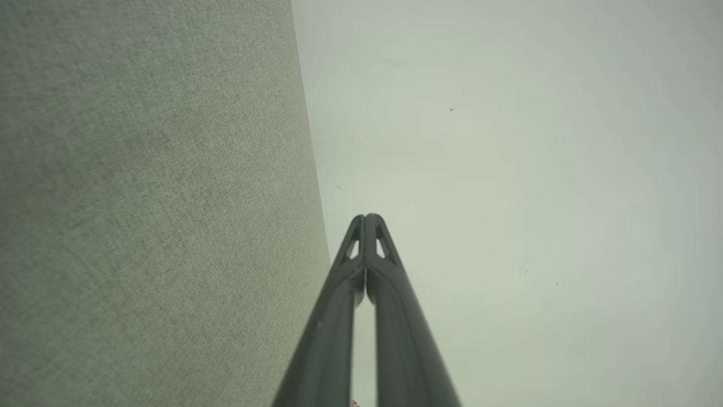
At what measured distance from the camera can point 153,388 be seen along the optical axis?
5.95 inches

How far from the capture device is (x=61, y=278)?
4.30 inches

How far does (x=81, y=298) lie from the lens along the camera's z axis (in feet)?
0.38

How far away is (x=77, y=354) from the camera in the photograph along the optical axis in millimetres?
115

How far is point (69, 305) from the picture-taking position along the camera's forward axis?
112 millimetres

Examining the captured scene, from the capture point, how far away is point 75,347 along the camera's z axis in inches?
4.49

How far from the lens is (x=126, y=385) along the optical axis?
0.14 meters
